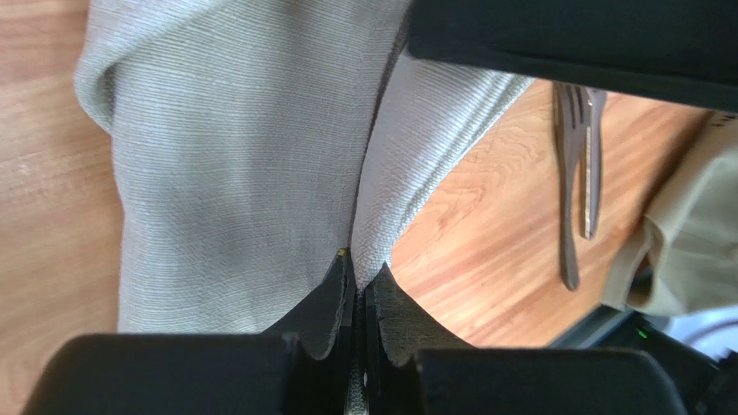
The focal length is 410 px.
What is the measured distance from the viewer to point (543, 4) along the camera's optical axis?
0.257 ft

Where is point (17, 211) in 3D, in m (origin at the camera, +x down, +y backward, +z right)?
(0.001, -0.108, -0.095)

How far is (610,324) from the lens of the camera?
0.383m

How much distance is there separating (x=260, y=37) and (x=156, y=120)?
39mm

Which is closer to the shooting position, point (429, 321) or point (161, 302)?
point (429, 321)

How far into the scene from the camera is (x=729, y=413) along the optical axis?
321 mm

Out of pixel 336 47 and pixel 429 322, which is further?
pixel 336 47

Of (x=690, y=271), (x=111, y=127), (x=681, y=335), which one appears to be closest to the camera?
(x=111, y=127)

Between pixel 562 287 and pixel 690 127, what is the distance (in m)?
0.179

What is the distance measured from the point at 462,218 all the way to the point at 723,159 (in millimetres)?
240

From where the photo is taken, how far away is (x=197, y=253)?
13.3 cm

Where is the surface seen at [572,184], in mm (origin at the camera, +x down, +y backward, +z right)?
(-14, -257, 127)

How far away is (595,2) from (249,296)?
0.428ft

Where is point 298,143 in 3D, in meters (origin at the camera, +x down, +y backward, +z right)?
(-0.022, -0.142, -0.025)

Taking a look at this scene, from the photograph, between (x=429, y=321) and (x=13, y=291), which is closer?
(x=429, y=321)

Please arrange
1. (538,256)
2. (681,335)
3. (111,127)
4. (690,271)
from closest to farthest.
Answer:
(111,127)
(538,256)
(690,271)
(681,335)

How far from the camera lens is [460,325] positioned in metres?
0.248

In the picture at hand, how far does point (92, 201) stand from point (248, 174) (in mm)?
46

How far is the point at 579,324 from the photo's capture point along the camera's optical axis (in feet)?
1.146

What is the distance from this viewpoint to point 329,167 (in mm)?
151

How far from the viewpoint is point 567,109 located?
22.3cm

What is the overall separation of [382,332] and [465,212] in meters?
0.146

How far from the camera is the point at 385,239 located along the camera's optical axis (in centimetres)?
12.4
